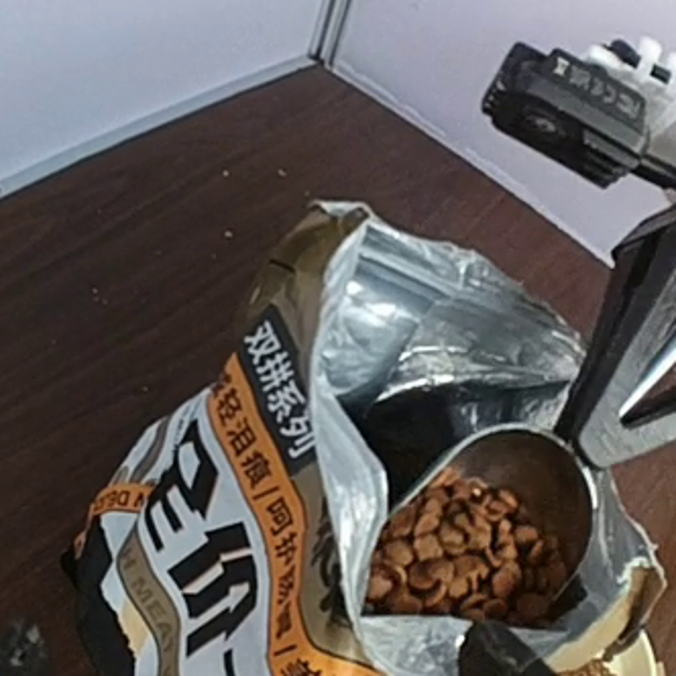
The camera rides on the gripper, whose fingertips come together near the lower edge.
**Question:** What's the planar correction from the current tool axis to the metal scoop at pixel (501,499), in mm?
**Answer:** 77 to the right, 51 down

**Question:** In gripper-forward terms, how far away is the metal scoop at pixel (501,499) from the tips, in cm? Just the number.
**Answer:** 9.6

